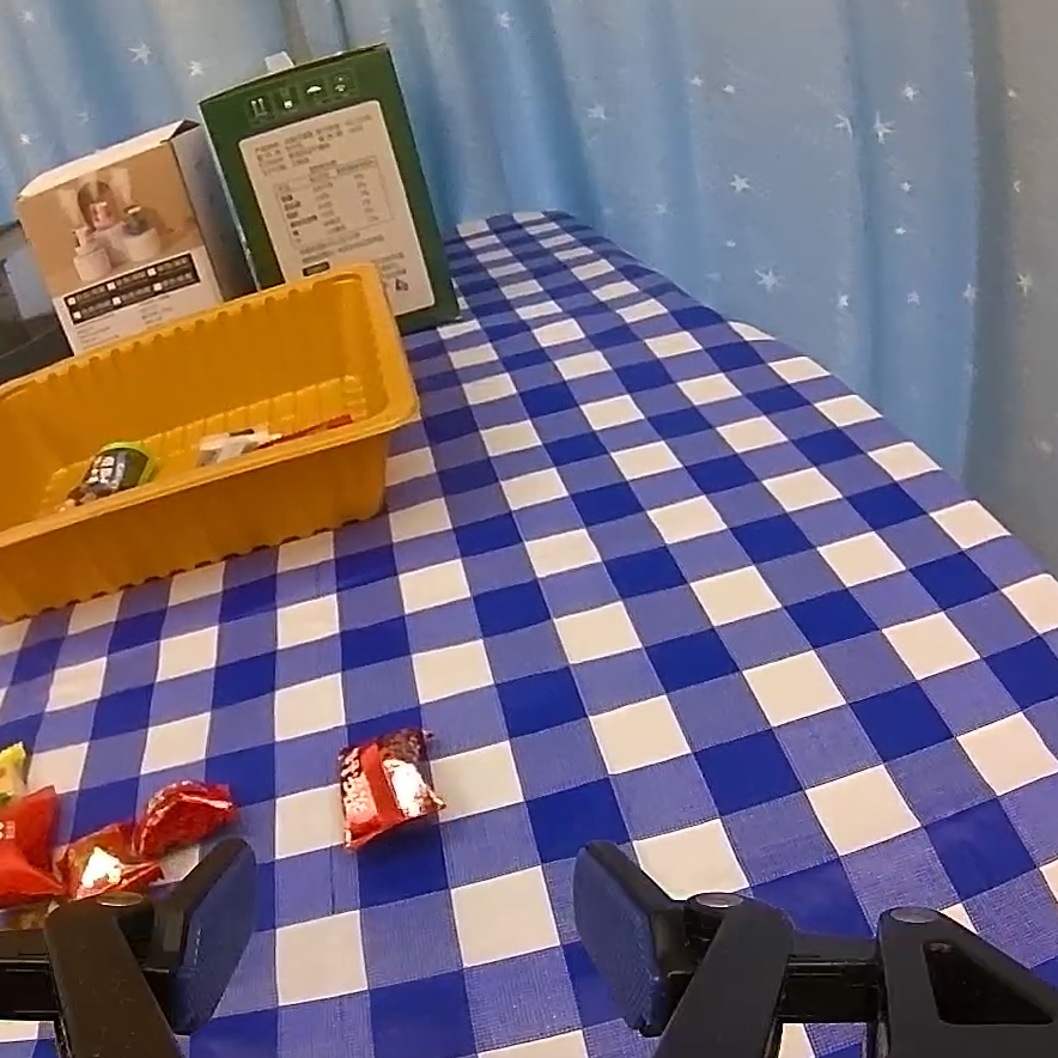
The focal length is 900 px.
### Does `assert z(the red foil snack packet near 388,791) >= z(the green pack)` pass, with z the distance along the camera's optical axis? Answer in JSON.
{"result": "no"}

### If each object's y is its pixel distance from the top edge of the image, which is farther from zero, the green pack or the red foil snack packet near 388,791? Answer in JSON.
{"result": "the red foil snack packet"}

### Assuming they are the same real size, which would fill more of this camera's frame, the red foil snack packet near 388,791 or the green pack? Answer in JSON.
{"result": "the red foil snack packet"}

### Scanning the photo from top to bottom, which of the green pack or the red foil snack packet near 388,791 would you reach first? Answer in JSON.
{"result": "the green pack"}

